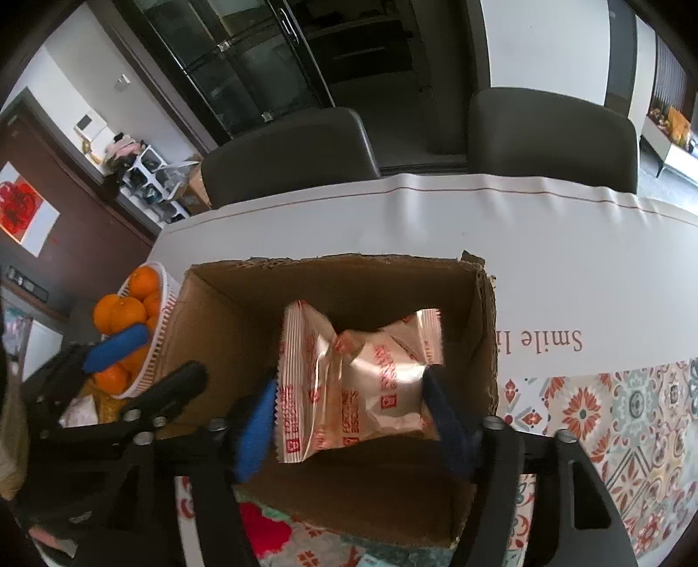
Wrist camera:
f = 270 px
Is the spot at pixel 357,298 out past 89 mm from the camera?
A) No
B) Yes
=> B
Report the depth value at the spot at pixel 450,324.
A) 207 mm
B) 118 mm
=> A
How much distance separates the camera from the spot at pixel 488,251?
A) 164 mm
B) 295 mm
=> B
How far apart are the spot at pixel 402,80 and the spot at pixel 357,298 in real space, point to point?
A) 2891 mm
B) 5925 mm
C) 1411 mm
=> A
